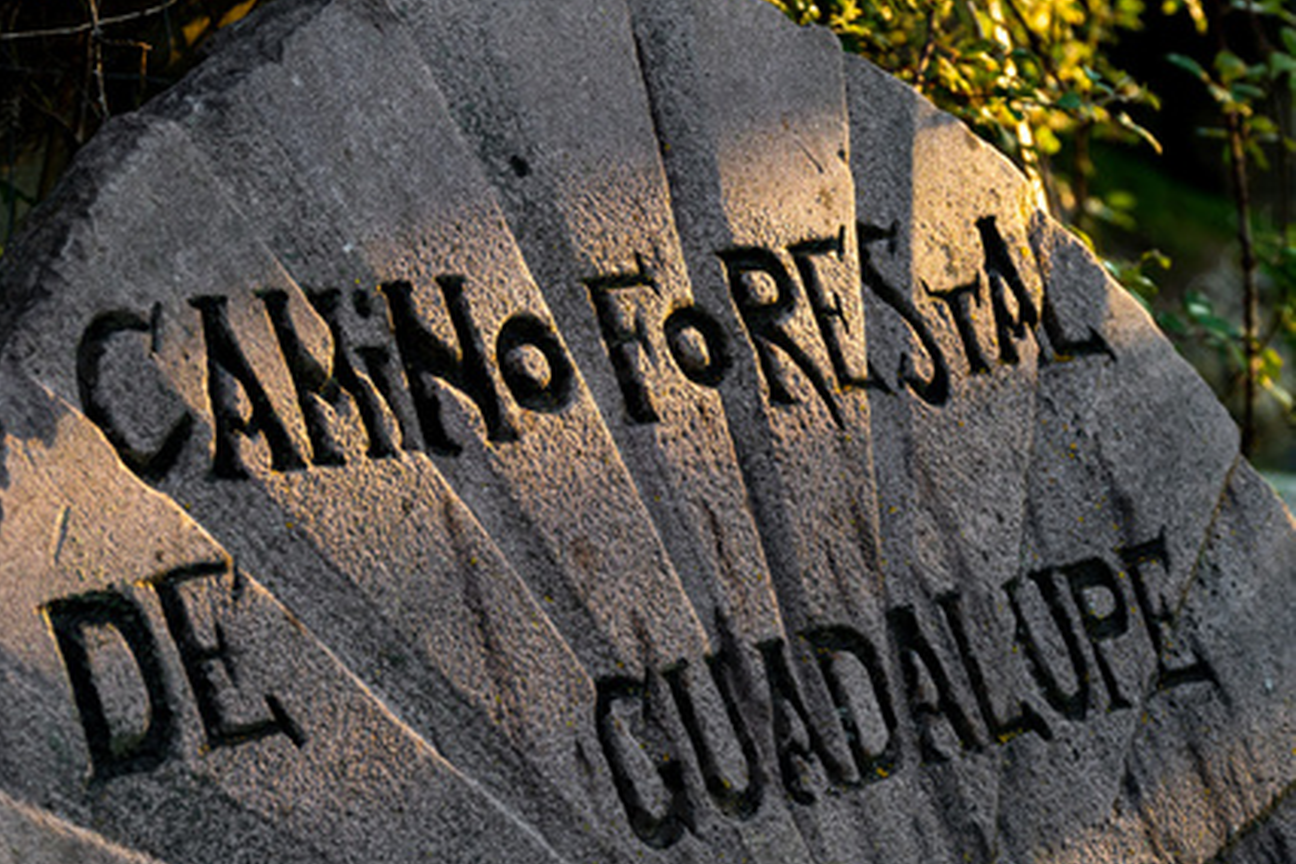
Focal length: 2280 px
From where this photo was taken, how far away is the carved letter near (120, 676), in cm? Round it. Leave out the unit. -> 114
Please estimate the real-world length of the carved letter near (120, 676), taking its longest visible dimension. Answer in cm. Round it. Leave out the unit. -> 9
